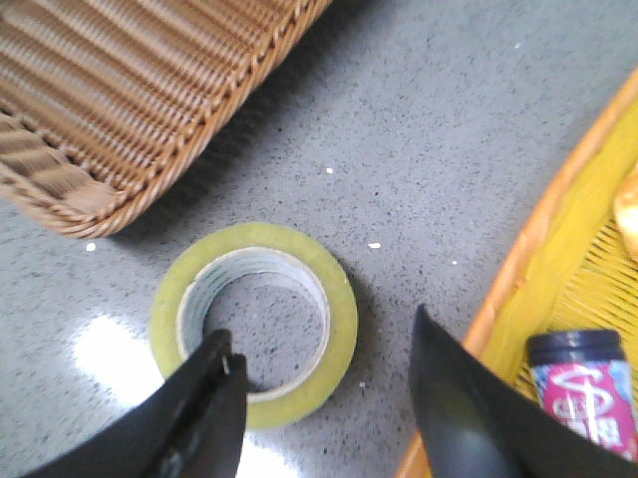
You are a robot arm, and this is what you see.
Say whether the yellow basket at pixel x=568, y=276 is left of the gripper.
no
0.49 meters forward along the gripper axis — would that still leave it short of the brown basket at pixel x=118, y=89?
no
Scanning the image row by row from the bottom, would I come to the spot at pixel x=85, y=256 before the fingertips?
no
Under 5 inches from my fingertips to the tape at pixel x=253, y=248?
no
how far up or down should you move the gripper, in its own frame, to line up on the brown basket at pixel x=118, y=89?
up by 41 millimeters
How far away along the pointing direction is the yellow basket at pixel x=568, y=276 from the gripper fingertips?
about 171 millimeters
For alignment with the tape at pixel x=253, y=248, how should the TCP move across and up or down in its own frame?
left by 39 millimeters, then down by 36 millimeters
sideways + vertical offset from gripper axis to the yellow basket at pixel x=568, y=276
right by 147 millimeters, then down by 61 millimeters
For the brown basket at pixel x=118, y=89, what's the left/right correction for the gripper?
left by 142 millimeters
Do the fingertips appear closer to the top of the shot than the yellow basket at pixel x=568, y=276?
no
